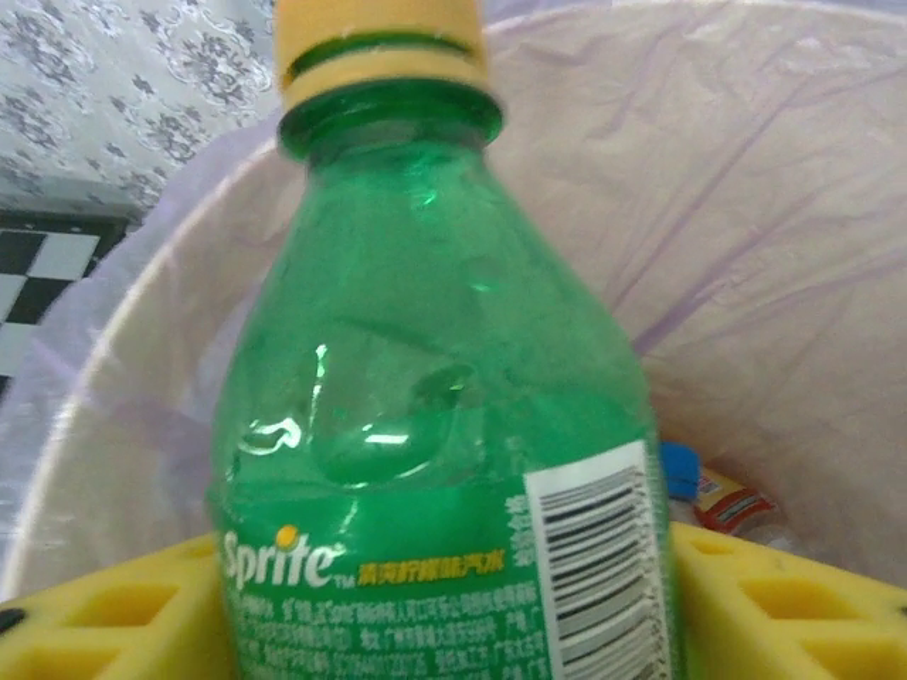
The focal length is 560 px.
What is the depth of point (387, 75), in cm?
7.3
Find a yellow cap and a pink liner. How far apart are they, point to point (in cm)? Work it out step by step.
Yellow cap: pixel (380, 23), depth ≈ 7.3 cm
Pink liner: pixel (765, 213), depth ≈ 17.9 cm
Offset in the image plane ≈ 11.1 cm
Depth offset = 17.9 - 7.3 = 10.6 cm
Total distance = √(offset in the image plane² + depth offset²) = √(11.1² + 10.6²) = 15.3 cm
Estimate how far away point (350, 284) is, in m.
0.070
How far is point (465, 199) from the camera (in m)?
0.077
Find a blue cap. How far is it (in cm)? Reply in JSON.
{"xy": [680, 468], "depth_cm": 22.2}
